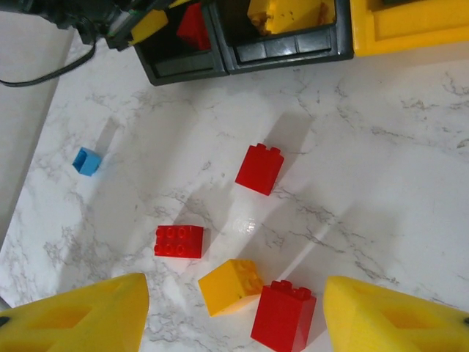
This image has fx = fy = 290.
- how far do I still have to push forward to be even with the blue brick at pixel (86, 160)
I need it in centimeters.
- Something like 32 cm.
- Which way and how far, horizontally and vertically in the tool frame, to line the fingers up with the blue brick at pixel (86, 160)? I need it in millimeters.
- Shift 217 mm to the left and 78 mm down.
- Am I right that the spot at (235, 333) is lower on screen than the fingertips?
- Yes.
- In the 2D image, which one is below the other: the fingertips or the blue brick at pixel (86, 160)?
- In the 2D image, the fingertips are below the blue brick at pixel (86, 160).
